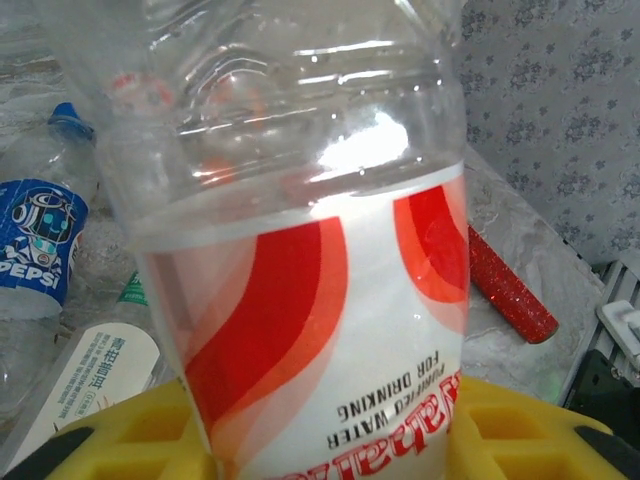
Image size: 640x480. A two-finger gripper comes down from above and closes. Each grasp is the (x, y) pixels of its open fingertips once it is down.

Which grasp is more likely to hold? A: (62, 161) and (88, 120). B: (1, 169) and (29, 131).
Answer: A

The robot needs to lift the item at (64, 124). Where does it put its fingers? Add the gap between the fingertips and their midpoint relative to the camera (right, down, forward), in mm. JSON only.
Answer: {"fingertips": [[64, 157], [86, 123]], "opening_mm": 44, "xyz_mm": [-215, -87, 336]}

